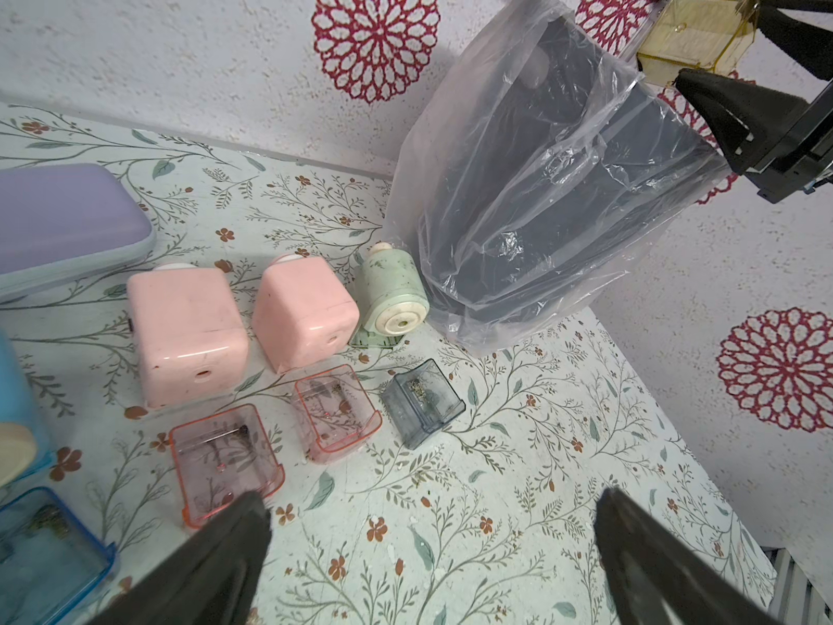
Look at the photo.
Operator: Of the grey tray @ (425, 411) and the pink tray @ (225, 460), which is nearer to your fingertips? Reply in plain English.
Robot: The pink tray is closer.
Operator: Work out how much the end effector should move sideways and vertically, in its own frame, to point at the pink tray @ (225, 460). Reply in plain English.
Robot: To line the gripper up with the pink tray @ (225, 460) in its own frame, it should move 14.5 cm to the left and 10.4 cm down.
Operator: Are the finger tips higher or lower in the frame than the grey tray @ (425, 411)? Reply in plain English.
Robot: In the frame, the finger tips appear lower than the grey tray @ (425, 411).
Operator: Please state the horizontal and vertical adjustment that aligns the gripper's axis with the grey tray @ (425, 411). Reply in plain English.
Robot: You'd move 1.5 cm to the left and 14.4 cm down.
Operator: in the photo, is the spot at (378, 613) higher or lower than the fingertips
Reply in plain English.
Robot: The spot at (378, 613) is lower in the photo.
